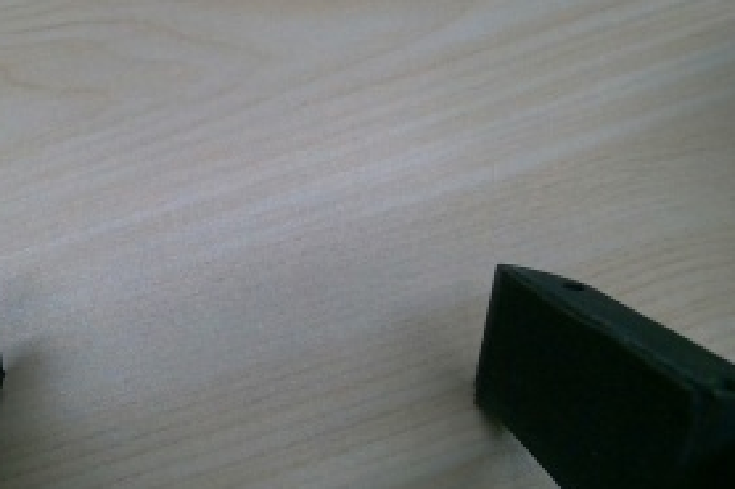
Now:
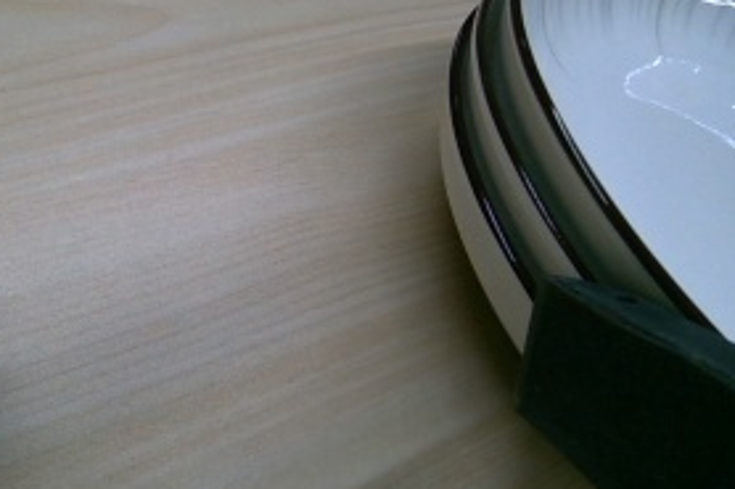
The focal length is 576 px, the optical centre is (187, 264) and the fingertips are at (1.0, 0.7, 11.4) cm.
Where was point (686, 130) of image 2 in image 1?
out of view
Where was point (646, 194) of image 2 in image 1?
out of view
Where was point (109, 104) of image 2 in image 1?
[419, 112]
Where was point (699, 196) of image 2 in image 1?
out of view
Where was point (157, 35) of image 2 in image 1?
[460, 26]
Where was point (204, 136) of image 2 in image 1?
[534, 144]
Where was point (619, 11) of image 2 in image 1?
out of view
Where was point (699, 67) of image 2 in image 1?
out of view
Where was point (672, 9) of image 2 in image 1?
out of view
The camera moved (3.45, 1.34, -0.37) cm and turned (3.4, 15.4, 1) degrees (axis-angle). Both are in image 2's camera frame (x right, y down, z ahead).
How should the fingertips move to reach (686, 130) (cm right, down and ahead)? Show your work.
In image 1: out of view, so can't triangulate
Depth ≈ 16.8 cm
Right of the camera ≈ 14.7 cm
Down from the camera ≈ -4.0 cm
Offset = (right, down, depth) − fingertips = (14.7, -4.0, 16.8) − (1.0, 0.7, 11.4) = (13.7, -4.7, 5.4) cm
Is that point where the fingertips would close? no
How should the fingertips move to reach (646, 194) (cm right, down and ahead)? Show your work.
In image 1: out of view, so can't triangulate
Depth ≈ 15.3 cm
Right of the camera = (x − centre x) × depth ÷ focal length = (646 − 187) × 15.3 ÷ 576 = 12.2 cm
Down from the camera = (y − centre y) × depth ÷ focal length = (194 − 264) × 15.3 ÷ 576 = -1.9 cm
Offset = (right, down, depth) − fingertips = (12.2, -1.9, 15.3) − (1.0, 0.7, 11.4) = (11.2, -2.6, 3.9) cm
Is that point where the fingertips would close? no
